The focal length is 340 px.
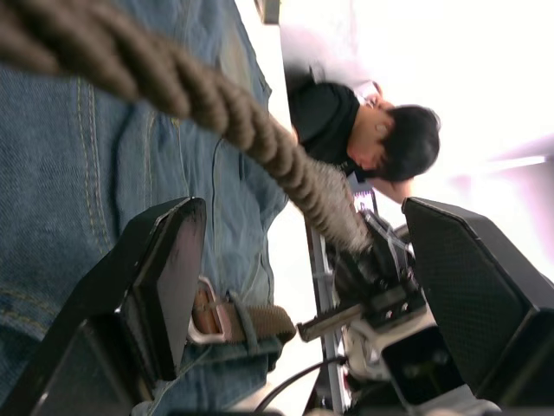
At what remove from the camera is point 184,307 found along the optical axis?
7.8 cm

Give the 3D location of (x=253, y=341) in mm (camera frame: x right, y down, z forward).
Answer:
(-16, 91, 231)

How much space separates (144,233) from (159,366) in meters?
0.027

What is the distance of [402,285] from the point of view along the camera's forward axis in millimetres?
190

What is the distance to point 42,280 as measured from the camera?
0.113 m

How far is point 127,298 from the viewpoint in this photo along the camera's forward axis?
5.7 cm

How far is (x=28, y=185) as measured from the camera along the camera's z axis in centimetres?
11.8

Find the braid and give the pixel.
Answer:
(226, 113)

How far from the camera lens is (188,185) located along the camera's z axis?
0.241 m

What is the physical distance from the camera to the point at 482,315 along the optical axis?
0.219ft

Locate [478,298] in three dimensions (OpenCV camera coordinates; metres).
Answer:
(0.040, 0.018, 0.068)

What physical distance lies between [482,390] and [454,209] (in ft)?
0.128

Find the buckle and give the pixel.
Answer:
(212, 315)

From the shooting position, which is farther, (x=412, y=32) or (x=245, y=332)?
(x=412, y=32)

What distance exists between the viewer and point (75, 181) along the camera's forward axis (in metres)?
0.138

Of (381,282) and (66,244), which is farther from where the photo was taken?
(381,282)

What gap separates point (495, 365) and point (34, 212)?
0.457ft

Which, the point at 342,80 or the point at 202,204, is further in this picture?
the point at 342,80
